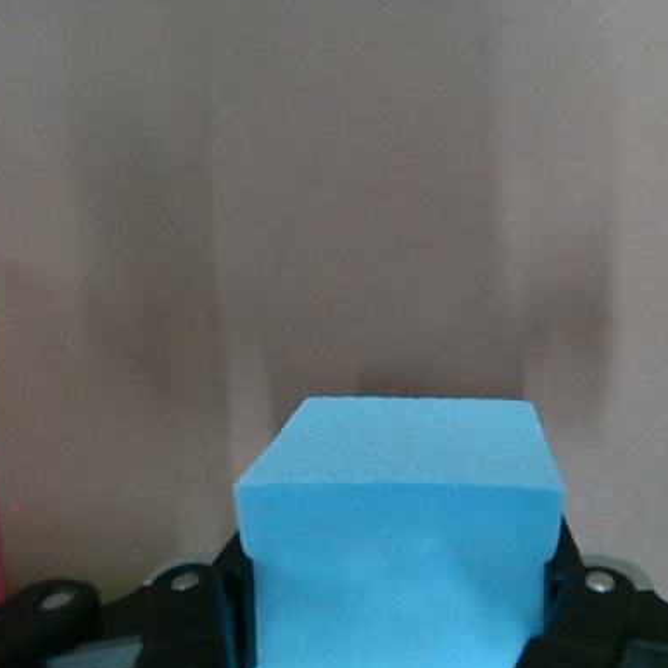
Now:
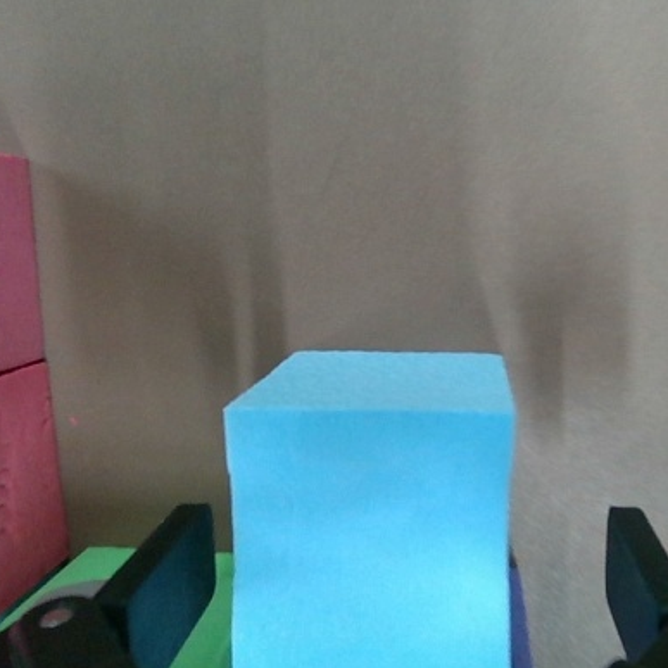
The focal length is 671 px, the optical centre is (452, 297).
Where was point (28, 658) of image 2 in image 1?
on the gripper
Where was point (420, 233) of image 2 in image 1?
[367, 330]
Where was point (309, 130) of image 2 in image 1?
[256, 222]
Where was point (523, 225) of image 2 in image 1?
[474, 324]
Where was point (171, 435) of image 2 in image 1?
[115, 524]
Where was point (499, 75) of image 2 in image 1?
[451, 170]
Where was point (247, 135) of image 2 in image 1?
[193, 226]
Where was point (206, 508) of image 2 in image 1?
on the gripper
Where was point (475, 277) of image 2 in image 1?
[423, 375]
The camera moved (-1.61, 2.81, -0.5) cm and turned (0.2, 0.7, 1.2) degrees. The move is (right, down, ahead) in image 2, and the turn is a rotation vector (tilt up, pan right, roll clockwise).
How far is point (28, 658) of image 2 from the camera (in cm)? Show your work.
Match in image 1: it moves with the camera, so can't triangulate
Depth by eye ≈ 9.5 cm
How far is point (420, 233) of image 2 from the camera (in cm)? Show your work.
Match in image 1: (367, 330)
Lens distortion: small
Corrected for the turn = (367, 330) rotated by (-0.2, -0.7, -1.2) degrees = (359, 334)
Parallax in y = 334 - 233 = 101 px
Pixels from centre = 334 - 297 = 37 px
Depth = (focal length * move down - pixels from centre * move ahead) / parallax = (671 * 2.81 - 37 * (-0.5)) / 101 = (1885.51 - (-18.5)) / 101 = 1904.01 / 101 = 18.9 cm
